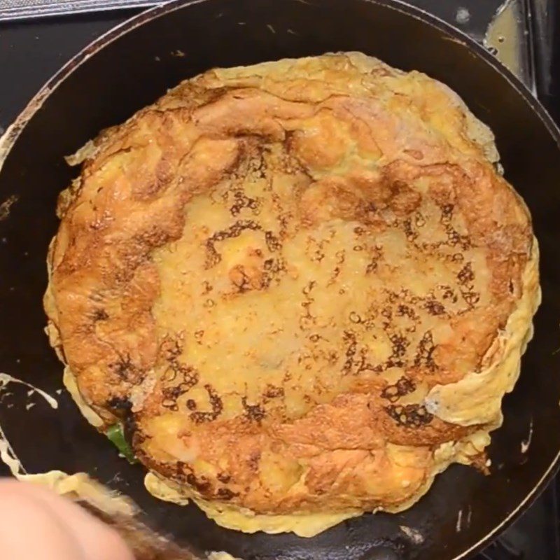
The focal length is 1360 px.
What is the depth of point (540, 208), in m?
0.561
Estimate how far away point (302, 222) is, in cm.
53.8
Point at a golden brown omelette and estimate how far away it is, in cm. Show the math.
Pixel: (293, 290)
Edges: (52, 336), (535, 241)
Span in the image = √((535 - 52)² + (336 - 241)²) = 492 px
Real span ≈ 19.5 cm
Depth = focal length · real span / span in the image = 1360 · 19.5 / 492 = 53.9 cm
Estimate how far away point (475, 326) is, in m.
0.536
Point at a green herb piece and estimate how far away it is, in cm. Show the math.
Pixel: (120, 442)
Edges: (110, 426), (133, 463)
Span in the image = √((133 - 110)² + (463 - 426)²) = 44 px
Real span ≈ 1.8 cm
Depth = focal length · real span / span in the image = 1360 · 1.8 / 44 = 55.6 cm
